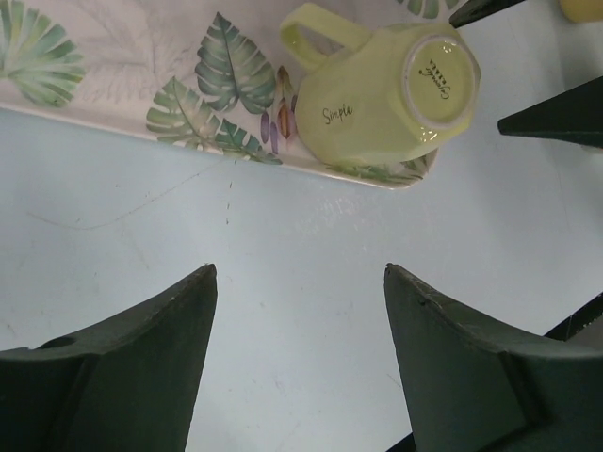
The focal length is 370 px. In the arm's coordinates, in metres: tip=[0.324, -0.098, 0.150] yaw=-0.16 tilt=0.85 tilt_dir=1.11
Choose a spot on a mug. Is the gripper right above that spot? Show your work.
Mug: at (385, 93)
Where the gripper would land: (245, 237)
Offset right in the picture ≈ 0.054 m
Offset up in the picture ≈ 0.082 m
Picture right, in the arm's axes = (cos(yaw), sin(yaw)) = (cos(-0.16), sin(-0.16)) = (0.987, -0.159)
Picture up, in the arm's axes = (-sin(yaw), cos(yaw)) = (0.159, 0.987)
Move = offset right × picture right + offset up × picture up = 0.054 × (0.987, -0.159) + 0.082 × (0.159, 0.987) = (0.066, 0.072) m
Target = tip + move = (0.324, -0.098) + (0.066, 0.072) = (0.390, -0.026) m
Length of the move = √(0.066² + 0.072²) = 0.098 m
Lined up (within 0.02 m)? 0.098 ≥ 0.02, so no
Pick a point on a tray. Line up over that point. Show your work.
Tray: at (114, 85)
Where the gripper would land: (245, 237)
Offset right in the picture ≈ -0.084 m
Offset up in the picture ≈ 0.104 m
Picture right, in the arm's axes = (cos(yaw), sin(yaw)) = (cos(-0.16), sin(-0.16)) = (0.987, -0.159)
Picture up, in the arm's axes = (-sin(yaw), cos(yaw)) = (0.159, 0.987)
Move = offset right × picture right + offset up × picture up = -0.084 × (0.987, -0.159) + 0.104 × (0.159, 0.987) = (-0.066, 0.116) m
Target = tip + move = (0.324, -0.098) + (-0.066, 0.116) = (0.258, 0.018) m
Length of the move = √((-0.066)² + 0.116²) = 0.133 m
Lined up already (within 0.02 m)? 0.133 ≥ 0.02, so no
